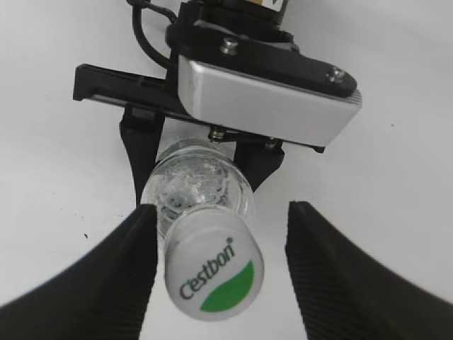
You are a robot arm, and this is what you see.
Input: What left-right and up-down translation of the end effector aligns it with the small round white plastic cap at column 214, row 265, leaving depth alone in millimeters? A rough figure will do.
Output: 3 mm to the left, 4 mm down
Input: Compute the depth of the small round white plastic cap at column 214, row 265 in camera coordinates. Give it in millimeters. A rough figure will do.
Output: 111 mm
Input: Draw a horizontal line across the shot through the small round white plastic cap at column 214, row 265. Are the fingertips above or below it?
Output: above
